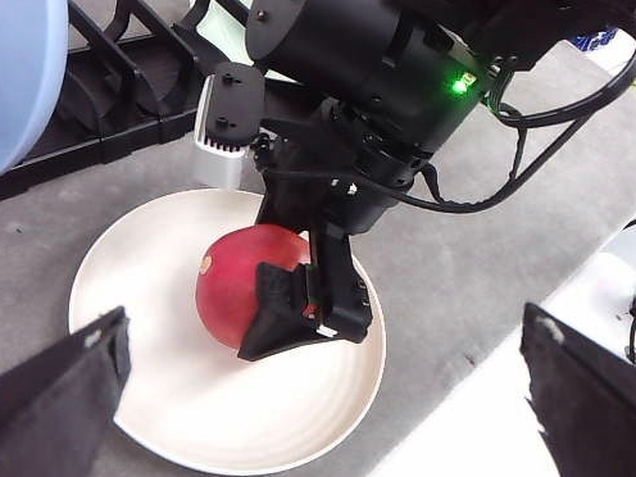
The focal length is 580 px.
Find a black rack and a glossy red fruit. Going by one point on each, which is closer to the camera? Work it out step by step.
Black rack: at (128, 96), depth ≈ 44.2 cm
Glossy red fruit: at (226, 285), depth ≈ 31.1 cm
Comparison: 31.1 < 44.2
Closer: glossy red fruit
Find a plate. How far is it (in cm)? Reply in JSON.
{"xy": [217, 413], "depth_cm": 34.9}
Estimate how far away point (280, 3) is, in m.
0.25
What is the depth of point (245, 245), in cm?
32.2
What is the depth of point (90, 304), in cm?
35.6
